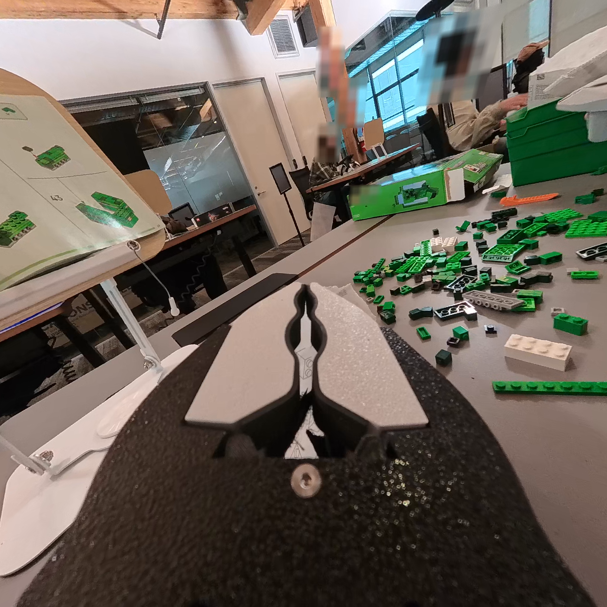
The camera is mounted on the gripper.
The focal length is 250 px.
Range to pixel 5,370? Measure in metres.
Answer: 1.49 meters.
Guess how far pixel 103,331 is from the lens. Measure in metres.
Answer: 3.23 meters.
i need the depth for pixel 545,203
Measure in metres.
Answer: 0.40 meters.
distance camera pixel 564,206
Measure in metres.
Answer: 0.37 meters.
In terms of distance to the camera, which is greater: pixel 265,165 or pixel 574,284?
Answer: Pixel 265,165.
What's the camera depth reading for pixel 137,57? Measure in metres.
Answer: 2.99 meters.
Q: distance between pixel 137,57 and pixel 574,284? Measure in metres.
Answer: 4.55 meters.
